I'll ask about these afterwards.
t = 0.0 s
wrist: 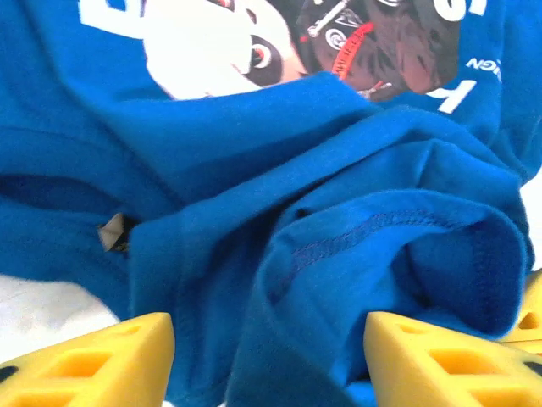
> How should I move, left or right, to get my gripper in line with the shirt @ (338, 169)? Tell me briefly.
From what I can see, right.
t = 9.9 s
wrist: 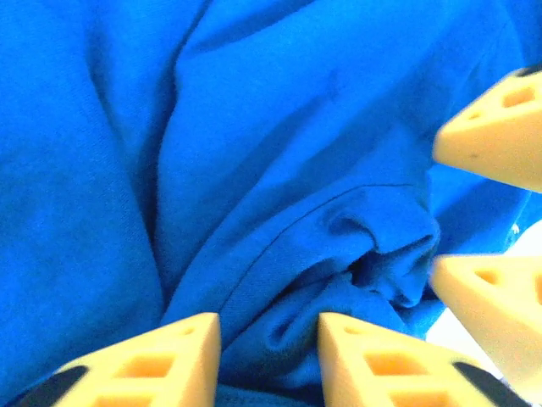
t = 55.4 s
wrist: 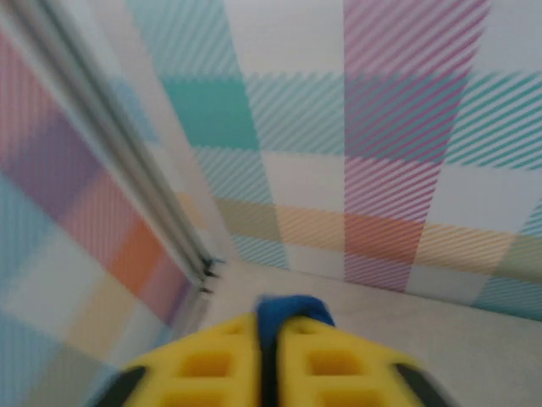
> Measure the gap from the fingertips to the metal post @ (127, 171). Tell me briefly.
About 36.6 cm.
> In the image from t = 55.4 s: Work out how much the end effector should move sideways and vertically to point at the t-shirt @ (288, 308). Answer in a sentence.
Go 0.5 cm to the right and 1.3 cm up.
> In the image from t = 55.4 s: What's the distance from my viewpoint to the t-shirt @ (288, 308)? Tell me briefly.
Roughly 8.3 cm.
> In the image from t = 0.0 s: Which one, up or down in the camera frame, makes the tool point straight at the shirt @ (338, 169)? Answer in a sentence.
Move up in the image.
